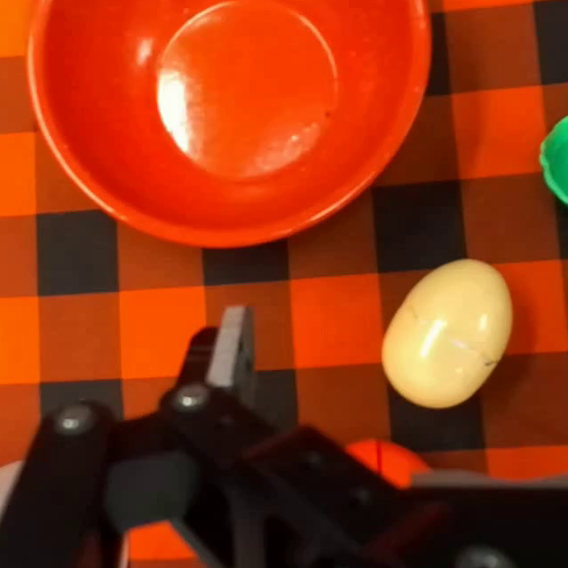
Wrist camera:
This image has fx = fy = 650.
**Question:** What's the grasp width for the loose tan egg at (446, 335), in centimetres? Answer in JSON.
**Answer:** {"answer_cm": 4.3}

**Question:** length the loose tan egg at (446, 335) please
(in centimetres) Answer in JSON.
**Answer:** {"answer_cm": 6.3}

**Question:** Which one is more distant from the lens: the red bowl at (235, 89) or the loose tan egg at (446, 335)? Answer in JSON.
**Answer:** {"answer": "red bowl"}

